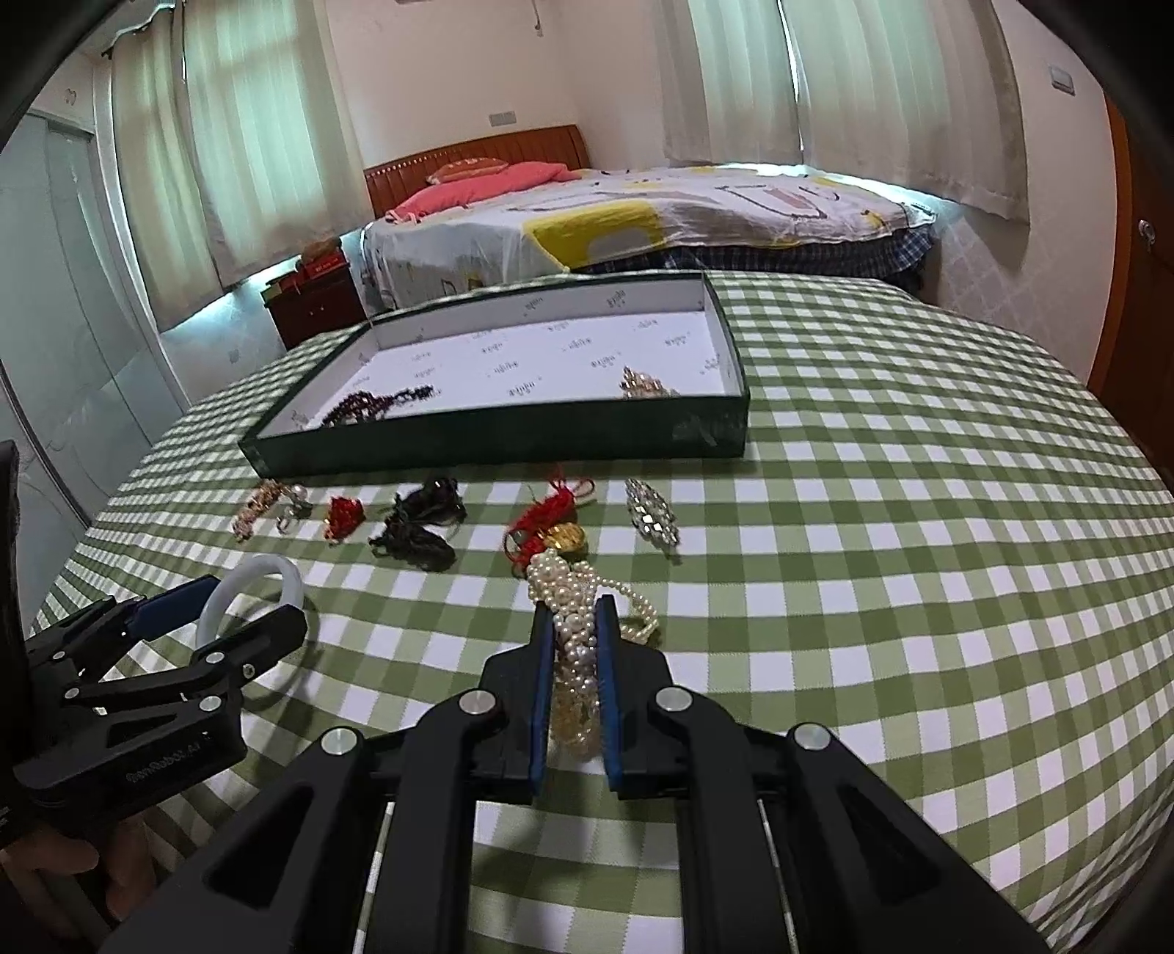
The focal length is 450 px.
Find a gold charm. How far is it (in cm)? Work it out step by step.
Position in the image: (569, 538)
Edge pixels: (541, 538), (586, 538)
Span in pixels = 586 − 541 = 45 px
Physical span ≈ 1.8 cm
Depth = focal length × physical span / span in pixels = 450 × 1.8 / 45 = 18.0 cm
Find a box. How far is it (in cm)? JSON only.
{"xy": [523, 369], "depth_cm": 31.3}
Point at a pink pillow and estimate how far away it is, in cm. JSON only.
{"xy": [519, 177], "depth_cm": 179.1}
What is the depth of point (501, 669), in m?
0.091
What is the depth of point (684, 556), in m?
0.171
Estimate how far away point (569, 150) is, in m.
2.212
